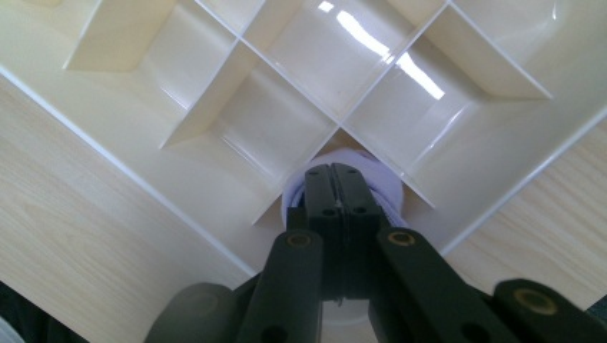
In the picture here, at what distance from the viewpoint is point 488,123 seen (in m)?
0.152

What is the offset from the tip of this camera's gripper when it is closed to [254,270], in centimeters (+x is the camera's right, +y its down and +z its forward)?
(-2.8, 3.4, 1.2)

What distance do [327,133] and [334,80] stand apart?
0.031 meters

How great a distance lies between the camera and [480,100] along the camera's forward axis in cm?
17.1

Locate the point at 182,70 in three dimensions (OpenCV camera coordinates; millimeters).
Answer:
(-73, -61, 187)

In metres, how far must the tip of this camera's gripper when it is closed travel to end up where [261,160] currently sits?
0.090

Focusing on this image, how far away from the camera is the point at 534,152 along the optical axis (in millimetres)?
110

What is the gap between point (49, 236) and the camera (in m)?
0.227

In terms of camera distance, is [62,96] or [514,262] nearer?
[62,96]

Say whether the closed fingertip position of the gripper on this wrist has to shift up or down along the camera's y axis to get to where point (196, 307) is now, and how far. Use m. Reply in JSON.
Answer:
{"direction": "down", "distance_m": 0.017}

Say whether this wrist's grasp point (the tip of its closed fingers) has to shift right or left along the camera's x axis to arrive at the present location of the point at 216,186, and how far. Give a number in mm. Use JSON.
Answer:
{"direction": "left", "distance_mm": 52}

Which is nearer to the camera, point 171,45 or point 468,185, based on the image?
point 468,185

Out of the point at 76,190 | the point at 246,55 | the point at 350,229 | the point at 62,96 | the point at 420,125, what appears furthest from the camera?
the point at 76,190

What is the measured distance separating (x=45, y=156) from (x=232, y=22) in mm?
160

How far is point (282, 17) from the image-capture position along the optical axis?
0.527 ft

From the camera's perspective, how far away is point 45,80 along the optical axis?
0.127 meters

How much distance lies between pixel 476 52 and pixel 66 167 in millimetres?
257

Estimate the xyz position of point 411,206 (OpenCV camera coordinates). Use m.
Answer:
(0.055, 0.018, 0.158)

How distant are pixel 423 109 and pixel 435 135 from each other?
17mm

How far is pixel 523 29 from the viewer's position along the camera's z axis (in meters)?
0.161

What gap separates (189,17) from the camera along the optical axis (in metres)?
0.179

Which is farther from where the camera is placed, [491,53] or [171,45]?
[171,45]

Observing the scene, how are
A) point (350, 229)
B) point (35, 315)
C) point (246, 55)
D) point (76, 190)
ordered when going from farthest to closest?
point (35, 315)
point (76, 190)
point (246, 55)
point (350, 229)

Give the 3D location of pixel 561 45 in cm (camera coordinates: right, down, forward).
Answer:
(12.3, -6.0, 14.7)

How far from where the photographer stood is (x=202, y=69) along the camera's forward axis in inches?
7.29

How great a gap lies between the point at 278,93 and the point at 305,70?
0.067 feet

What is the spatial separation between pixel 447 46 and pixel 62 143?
0.246 meters
